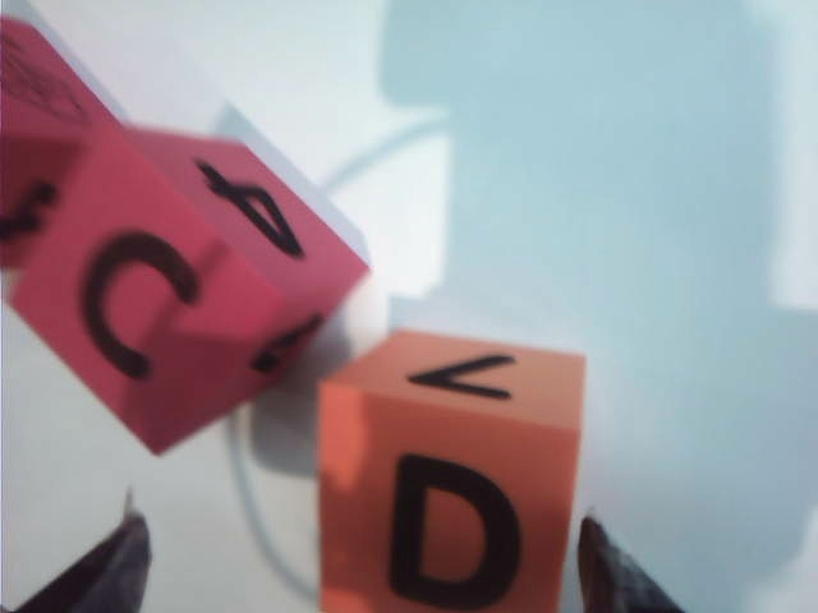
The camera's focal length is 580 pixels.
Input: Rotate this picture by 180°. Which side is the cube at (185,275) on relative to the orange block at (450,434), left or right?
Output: Right
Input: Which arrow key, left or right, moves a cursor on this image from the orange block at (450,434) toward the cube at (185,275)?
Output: Left
